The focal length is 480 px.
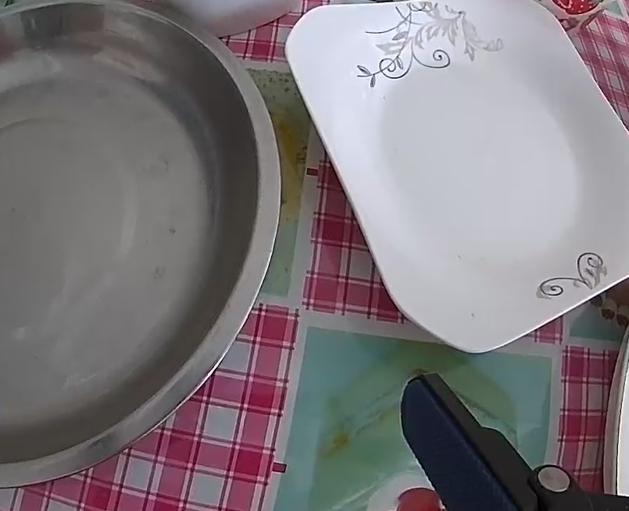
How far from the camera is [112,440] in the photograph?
0.137 metres

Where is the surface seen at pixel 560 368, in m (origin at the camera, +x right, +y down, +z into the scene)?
(0.113, 0.049, 0.191)

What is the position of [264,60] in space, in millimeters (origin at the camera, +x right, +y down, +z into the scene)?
(-22, -99, 230)

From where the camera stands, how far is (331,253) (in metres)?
0.197

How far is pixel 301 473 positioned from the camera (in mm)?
165

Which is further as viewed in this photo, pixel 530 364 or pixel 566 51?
pixel 566 51

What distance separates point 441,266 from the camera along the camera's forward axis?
189 millimetres

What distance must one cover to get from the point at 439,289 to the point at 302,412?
6.8 centimetres

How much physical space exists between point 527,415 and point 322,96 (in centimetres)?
16.0

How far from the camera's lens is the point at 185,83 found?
0.204 metres

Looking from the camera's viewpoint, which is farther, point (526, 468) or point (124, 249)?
point (124, 249)

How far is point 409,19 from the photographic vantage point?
22.4 cm

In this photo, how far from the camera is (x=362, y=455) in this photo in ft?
0.559

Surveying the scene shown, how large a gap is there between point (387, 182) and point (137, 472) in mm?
153

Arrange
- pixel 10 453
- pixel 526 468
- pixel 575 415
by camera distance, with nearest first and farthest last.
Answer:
pixel 526 468 < pixel 10 453 < pixel 575 415

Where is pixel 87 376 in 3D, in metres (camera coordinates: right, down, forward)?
(-0.086, 0.048, 0.167)

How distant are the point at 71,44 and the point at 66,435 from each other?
0.192 metres

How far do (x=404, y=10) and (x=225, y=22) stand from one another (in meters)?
0.093

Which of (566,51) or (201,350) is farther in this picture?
(566,51)

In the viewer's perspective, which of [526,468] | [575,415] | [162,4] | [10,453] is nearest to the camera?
[526,468]

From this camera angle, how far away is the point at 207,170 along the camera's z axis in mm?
201

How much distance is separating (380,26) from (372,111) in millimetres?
47

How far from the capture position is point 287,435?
6.68 inches
